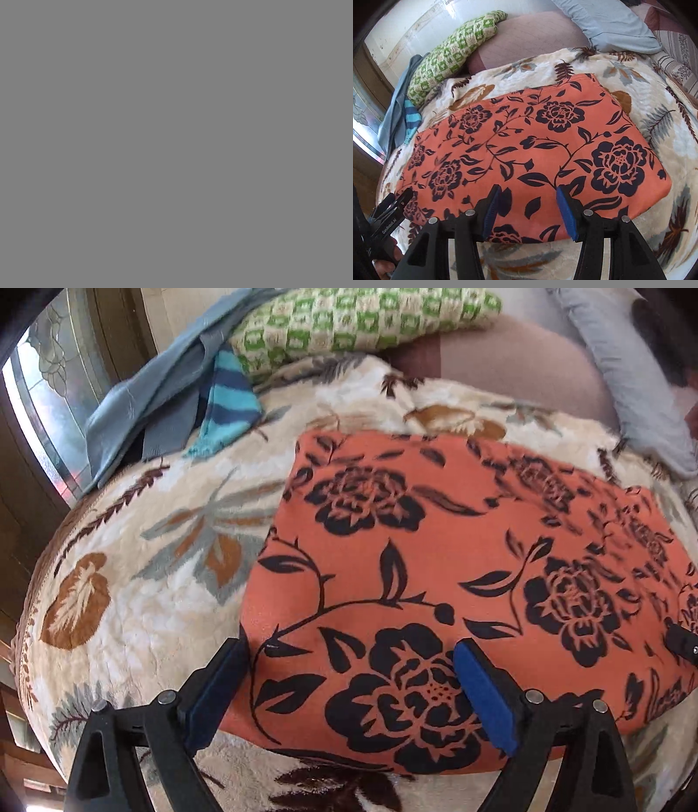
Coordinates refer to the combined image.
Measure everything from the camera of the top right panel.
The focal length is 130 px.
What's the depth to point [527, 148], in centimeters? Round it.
18 cm
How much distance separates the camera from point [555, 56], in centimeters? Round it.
34 cm
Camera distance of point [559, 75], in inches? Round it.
12 in
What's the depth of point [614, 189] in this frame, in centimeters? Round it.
11 cm
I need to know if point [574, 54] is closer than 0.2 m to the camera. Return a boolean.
false
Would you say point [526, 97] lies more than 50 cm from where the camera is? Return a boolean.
false
